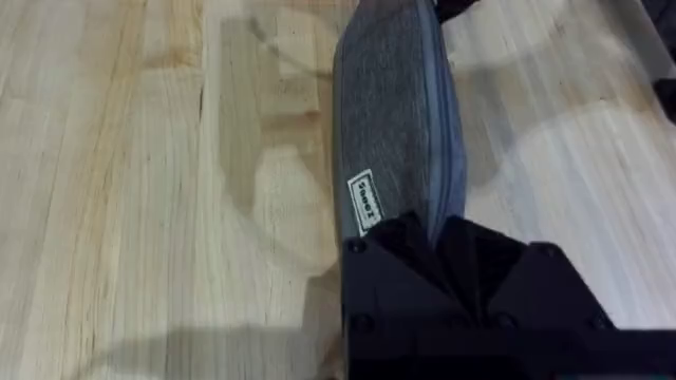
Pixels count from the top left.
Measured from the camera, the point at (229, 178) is 27.2 cm away.
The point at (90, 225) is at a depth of 24.7 cm.
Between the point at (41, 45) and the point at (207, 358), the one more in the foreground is the point at (207, 358).
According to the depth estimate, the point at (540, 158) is 31.3 cm from the camera.
